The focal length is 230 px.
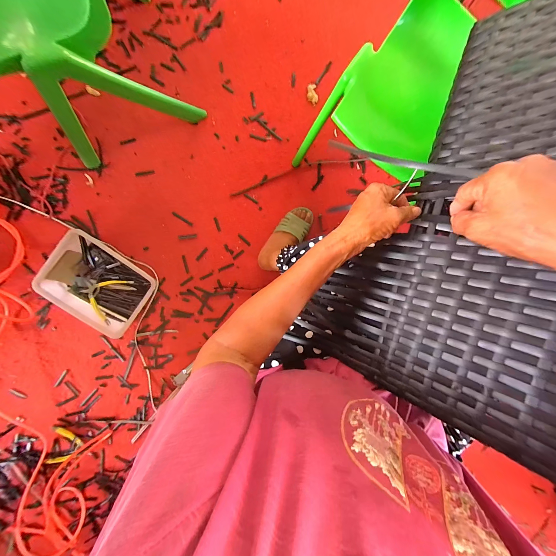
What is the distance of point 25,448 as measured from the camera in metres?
0.746

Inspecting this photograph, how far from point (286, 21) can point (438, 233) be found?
2.913 ft

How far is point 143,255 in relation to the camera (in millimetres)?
744

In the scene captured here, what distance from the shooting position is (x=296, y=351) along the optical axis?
0.387 meters

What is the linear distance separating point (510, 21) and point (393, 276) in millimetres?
330

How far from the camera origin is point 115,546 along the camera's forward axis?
0.419ft

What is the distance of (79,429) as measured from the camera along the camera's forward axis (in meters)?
0.788

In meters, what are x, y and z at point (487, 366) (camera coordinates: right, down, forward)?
(0.219, 0.093, 0.243)

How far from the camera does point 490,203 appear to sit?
0.638 feet

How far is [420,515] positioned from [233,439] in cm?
14.3

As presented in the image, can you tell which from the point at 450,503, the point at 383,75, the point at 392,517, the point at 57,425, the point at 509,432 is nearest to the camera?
the point at 392,517

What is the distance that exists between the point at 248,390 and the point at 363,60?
2.102 feet

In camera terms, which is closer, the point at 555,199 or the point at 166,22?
the point at 555,199

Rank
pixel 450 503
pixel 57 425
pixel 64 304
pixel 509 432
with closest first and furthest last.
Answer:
pixel 450 503 < pixel 509 432 < pixel 64 304 < pixel 57 425

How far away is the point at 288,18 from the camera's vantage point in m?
0.734

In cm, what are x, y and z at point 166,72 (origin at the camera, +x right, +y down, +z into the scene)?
(-33.9, -62.2, 70.8)

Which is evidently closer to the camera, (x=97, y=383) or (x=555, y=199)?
(x=555, y=199)

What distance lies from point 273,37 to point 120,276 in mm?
870

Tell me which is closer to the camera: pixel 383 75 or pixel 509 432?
pixel 509 432

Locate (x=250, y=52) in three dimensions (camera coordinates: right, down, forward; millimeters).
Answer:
(-86, -702, 725)

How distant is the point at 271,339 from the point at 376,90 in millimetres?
561

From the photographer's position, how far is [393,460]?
7.98 inches

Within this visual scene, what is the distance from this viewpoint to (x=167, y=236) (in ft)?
2.394
